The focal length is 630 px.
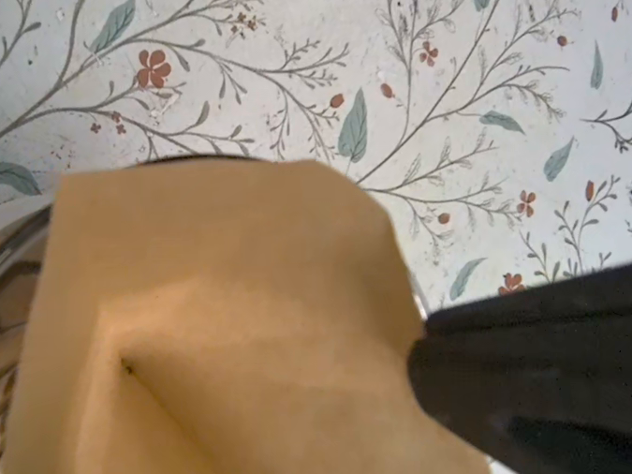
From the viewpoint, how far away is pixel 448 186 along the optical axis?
1.174 ft

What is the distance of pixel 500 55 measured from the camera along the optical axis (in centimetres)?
37.8

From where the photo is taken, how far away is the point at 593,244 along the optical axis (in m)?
0.428

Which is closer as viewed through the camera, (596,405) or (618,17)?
(596,405)

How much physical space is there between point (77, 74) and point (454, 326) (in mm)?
190

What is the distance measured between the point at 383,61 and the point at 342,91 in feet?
0.095

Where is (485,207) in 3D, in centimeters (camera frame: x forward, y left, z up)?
(37.5, -8.7, 1.4)

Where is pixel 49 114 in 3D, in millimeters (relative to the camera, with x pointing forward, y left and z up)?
(233, 105, 45)

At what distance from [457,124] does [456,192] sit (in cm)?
3.4

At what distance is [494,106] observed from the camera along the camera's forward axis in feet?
1.233

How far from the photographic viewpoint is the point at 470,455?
12.9 centimetres

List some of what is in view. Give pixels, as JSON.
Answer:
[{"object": "filter", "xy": [256, 437]}]

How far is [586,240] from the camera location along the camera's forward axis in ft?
1.395

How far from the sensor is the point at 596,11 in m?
0.423

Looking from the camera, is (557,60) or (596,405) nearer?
(596,405)

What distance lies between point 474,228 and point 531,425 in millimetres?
272

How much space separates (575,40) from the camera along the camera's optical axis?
41.3 centimetres
